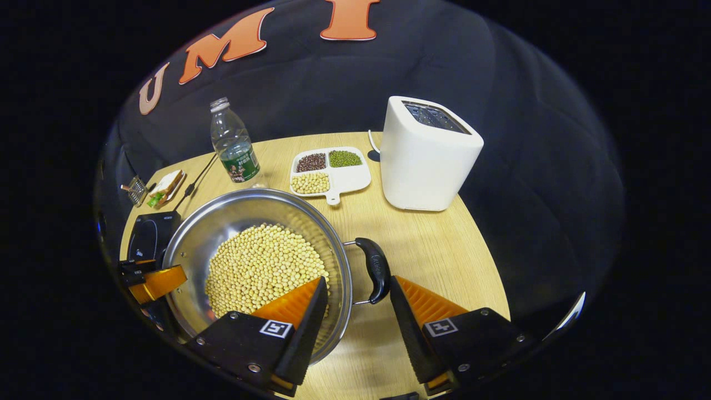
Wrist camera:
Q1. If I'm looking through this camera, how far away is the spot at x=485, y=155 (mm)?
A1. 538 millimetres

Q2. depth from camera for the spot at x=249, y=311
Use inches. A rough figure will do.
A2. 6 inches

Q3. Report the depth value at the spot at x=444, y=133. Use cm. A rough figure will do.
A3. 18 centimetres

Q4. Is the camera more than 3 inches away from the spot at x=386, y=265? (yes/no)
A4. yes

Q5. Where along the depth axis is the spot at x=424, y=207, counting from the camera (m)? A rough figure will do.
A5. 0.28 metres

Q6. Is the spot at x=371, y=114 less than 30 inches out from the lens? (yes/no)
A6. yes

